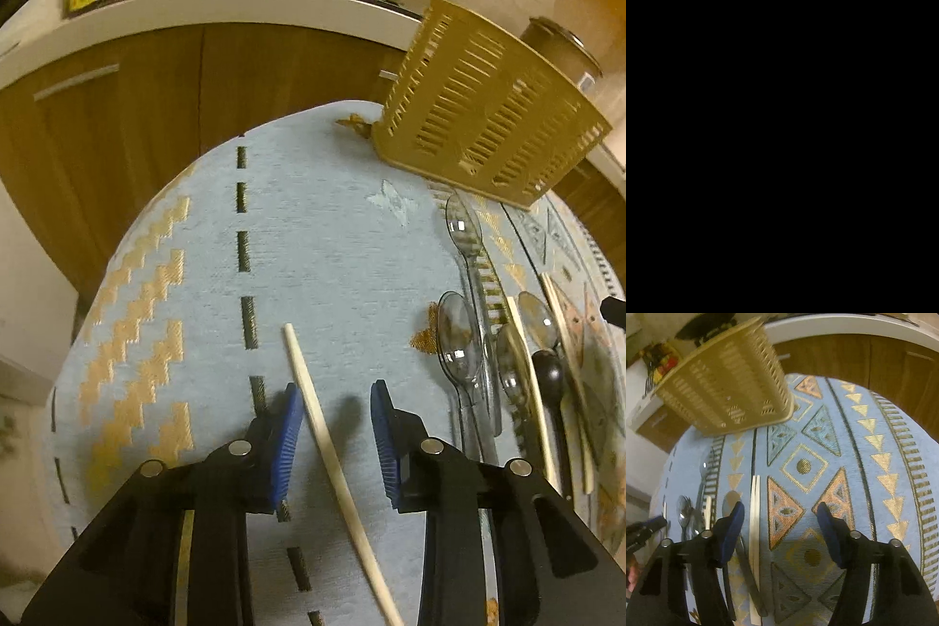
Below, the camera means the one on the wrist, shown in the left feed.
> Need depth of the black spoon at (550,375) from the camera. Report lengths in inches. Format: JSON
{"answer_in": 5.9}
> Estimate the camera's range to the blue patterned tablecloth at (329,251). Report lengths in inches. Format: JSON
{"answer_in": 6.4}
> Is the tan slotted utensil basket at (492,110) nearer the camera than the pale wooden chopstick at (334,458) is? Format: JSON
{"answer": false}
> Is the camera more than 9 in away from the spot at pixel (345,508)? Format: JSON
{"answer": false}
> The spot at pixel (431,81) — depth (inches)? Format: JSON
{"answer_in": 5.5}
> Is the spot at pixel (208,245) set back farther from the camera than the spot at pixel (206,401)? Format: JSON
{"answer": true}
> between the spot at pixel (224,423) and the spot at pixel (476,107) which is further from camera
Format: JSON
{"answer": "spot at pixel (476,107)"}
